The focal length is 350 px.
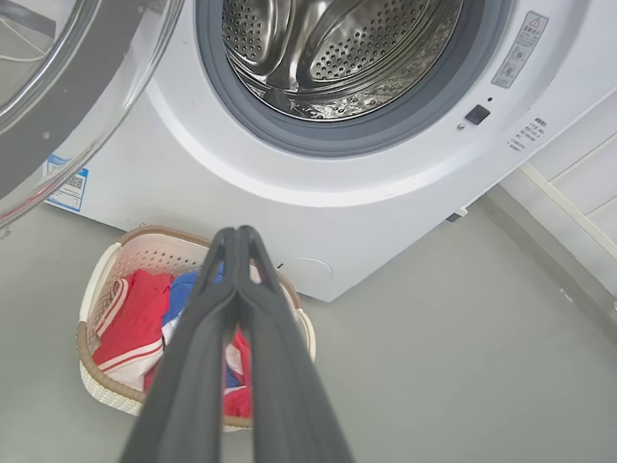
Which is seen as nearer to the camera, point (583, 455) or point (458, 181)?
point (458, 181)

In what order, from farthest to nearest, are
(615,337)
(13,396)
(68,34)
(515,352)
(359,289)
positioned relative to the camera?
(615,337) > (515,352) > (359,289) > (13,396) > (68,34)

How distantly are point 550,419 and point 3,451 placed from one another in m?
1.216

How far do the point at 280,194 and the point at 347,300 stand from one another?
0.408 meters

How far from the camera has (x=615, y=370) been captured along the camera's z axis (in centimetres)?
140.7

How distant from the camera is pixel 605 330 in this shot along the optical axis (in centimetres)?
150.5

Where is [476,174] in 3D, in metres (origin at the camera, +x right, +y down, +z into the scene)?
(0.236, -0.082, 0.532)

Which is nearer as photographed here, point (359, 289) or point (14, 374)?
point (14, 374)

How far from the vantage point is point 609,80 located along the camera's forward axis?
43.5cm

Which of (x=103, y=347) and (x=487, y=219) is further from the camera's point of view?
(x=487, y=219)

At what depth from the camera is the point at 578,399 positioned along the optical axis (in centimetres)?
115.4

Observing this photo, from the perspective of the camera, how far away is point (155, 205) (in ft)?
1.801

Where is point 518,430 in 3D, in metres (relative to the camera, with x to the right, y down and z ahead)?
(0.503, 0.480, 0.925)

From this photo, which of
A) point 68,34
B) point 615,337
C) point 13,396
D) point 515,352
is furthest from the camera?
point 615,337

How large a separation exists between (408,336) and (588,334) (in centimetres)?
99.8

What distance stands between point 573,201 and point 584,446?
1017mm

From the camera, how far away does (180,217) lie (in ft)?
1.874

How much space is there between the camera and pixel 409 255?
1.135 metres

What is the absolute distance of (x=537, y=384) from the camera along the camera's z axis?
1.081 m

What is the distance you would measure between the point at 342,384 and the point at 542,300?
1087 mm

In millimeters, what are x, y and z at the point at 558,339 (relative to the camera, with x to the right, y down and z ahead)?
(844, 368, 1314)

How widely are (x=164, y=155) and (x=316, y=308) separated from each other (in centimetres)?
47.6

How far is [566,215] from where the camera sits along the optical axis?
1650 mm
